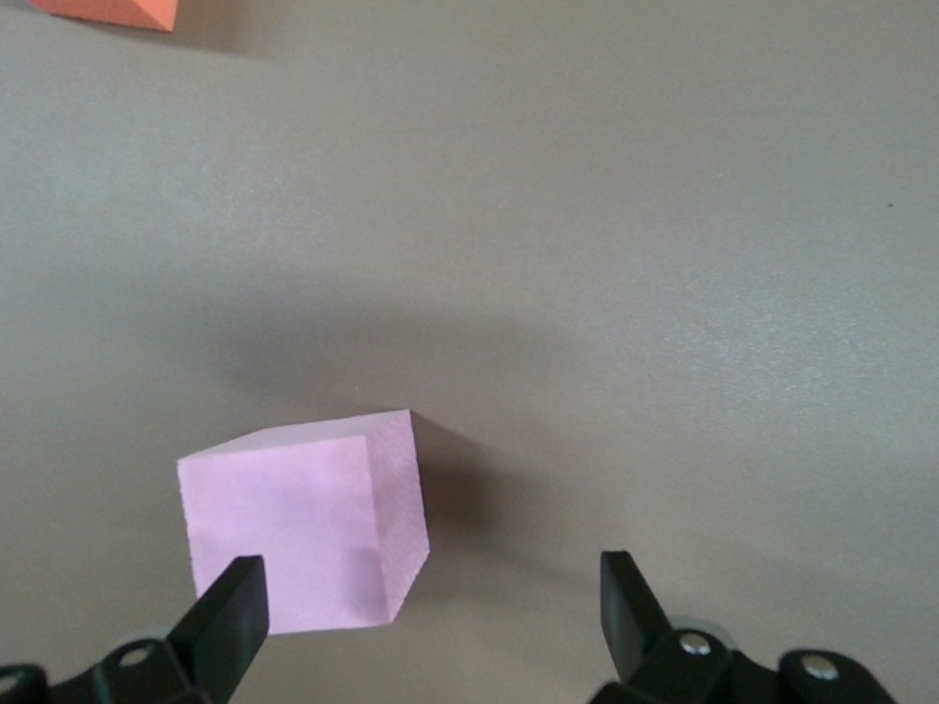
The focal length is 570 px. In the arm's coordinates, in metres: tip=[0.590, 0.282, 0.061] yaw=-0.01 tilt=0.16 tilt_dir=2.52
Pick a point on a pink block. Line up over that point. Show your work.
Pink block: at (317, 497)
Where the gripper would land: (465, 500)
Offset right in the image ≈ -0.036 m
Offset up in the image ≈ 0.017 m
Image right, in the arm's axes = (cos(yaw), sin(yaw)) = (cos(-0.01), sin(-0.01)) = (1.000, -0.010)
Image up, in the arm's axes = (-sin(yaw), cos(yaw)) = (0.010, 1.000)
Move = offset right × image right + offset up × image up = -0.036 × (1.000, -0.010) + 0.017 × (0.010, 1.000) = (-0.036, 0.017) m
New position = tip + move = (0.590, 0.282) + (-0.036, 0.017) = (0.554, 0.299) m
Distance to move = √((-0.036)² + 0.017²) = 0.040 m
Already lined up (within 0.02 m)? 0.040 ≥ 0.02, so no
